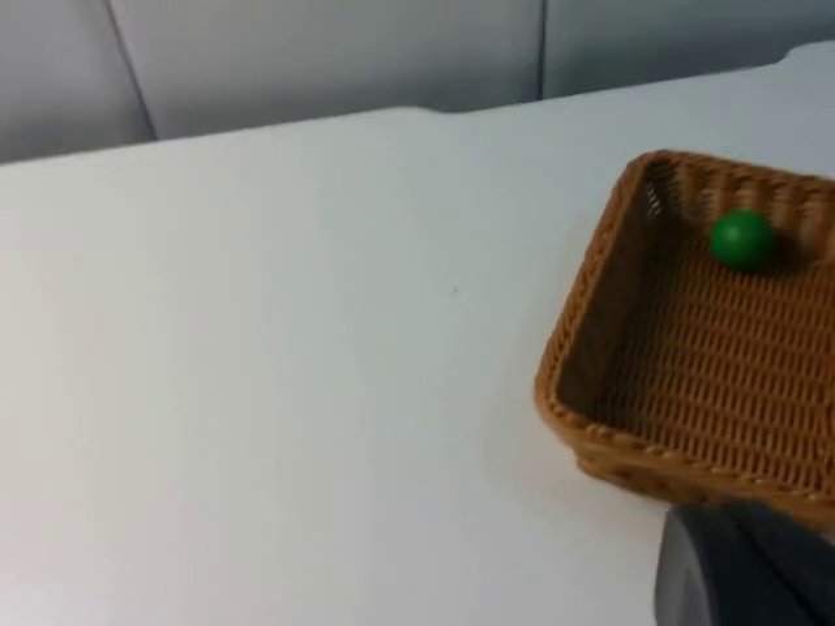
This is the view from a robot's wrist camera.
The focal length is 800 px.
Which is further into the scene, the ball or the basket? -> The ball
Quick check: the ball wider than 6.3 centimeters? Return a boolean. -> False
